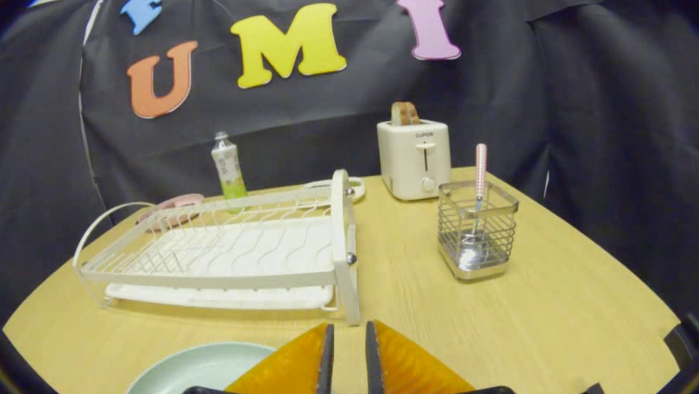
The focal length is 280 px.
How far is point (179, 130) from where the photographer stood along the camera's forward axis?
0.798 m

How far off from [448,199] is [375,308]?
0.160 m

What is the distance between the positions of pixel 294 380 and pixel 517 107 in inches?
40.06

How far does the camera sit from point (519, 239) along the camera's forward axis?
1.162ft

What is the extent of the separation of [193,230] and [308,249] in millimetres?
278

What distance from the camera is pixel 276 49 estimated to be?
742mm

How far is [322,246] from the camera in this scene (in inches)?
15.55

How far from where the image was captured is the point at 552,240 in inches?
13.01

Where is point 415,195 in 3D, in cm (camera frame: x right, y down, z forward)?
(13.2, -0.4, 54.6)

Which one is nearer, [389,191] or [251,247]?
[251,247]

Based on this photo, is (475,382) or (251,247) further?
(251,247)

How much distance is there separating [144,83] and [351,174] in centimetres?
88.6

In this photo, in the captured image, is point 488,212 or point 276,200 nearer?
point 488,212

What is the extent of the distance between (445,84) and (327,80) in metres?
0.368

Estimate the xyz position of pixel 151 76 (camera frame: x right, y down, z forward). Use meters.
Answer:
(-0.723, -0.528, 0.722)

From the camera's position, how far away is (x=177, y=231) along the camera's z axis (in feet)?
1.618

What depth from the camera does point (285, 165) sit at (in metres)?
0.857

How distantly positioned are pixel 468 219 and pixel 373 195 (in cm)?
37.6

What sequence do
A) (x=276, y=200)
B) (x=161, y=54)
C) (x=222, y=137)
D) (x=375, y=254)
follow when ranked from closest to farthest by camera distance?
(x=375, y=254), (x=276, y=200), (x=222, y=137), (x=161, y=54)

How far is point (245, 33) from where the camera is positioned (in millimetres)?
713

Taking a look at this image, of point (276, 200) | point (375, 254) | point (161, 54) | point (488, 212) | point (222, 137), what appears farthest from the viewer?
point (161, 54)

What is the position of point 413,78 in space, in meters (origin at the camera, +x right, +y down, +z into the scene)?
(0.195, -0.427, 0.775)

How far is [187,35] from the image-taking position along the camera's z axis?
2.262 ft
